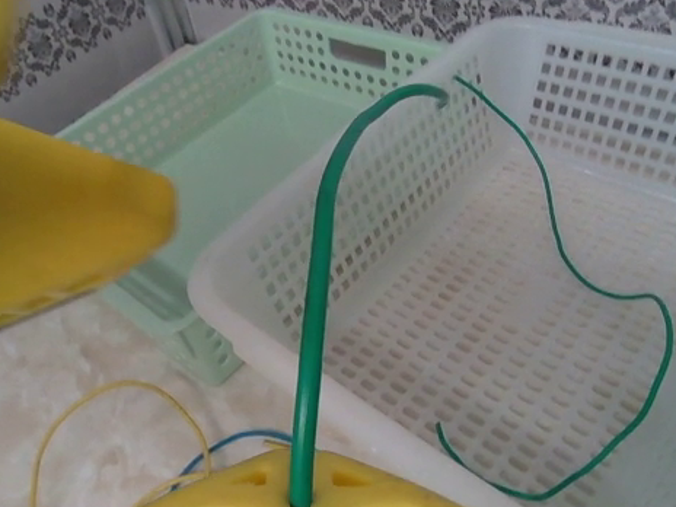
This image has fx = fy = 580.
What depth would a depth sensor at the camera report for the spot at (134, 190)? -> I'd say 13.3 cm.
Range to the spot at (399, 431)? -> Approximately 22.8 cm.
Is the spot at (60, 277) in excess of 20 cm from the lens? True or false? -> False
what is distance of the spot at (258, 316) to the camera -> Estimated at 33.9 cm.
